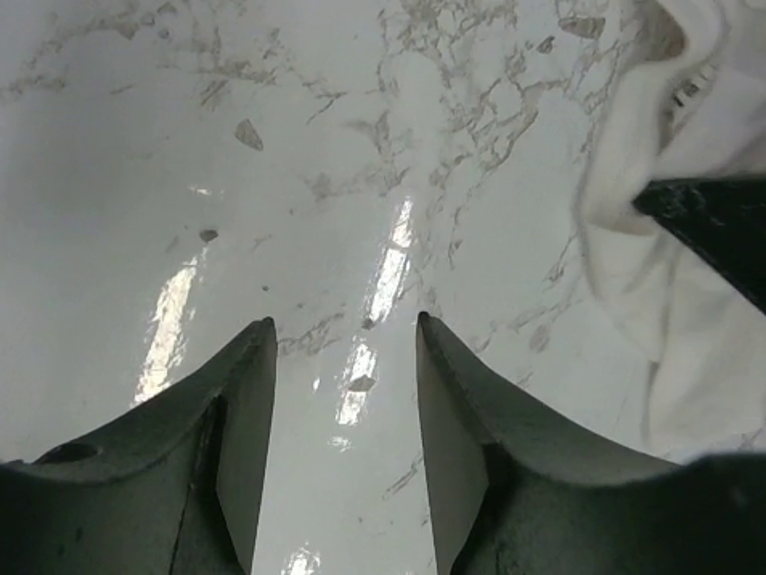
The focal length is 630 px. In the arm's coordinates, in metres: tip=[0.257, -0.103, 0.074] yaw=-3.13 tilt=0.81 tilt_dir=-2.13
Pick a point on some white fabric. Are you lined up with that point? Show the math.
White fabric: at (717, 350)
Spot straight below the gripper: (244, 274)
Gap right in the picture ≈ 0.285 m
Gap up in the picture ≈ -0.084 m
Picture right, in the arm's axes = (cos(yaw), sin(yaw)) = (cos(-3.13), sin(-3.13)) = (-1.000, -0.012)
Picture up, in the arm's axes = (-sin(yaw), cos(yaw)) = (0.012, -1.000)
Move = gap right * picture right + gap up * picture up = 0.285 * (-1.000, -0.012) + (-0.084) * (0.012, -1.000) = (-0.286, 0.081) m
New position = tip + move = (0.257, -0.103) + (-0.286, 0.081) = (-0.029, -0.022) m
Distance to move = sqrt((-0.286)^2 + 0.081^2) = 0.297 m
Lined up (within 0.02 m)? 0.297 >= 0.02, so no
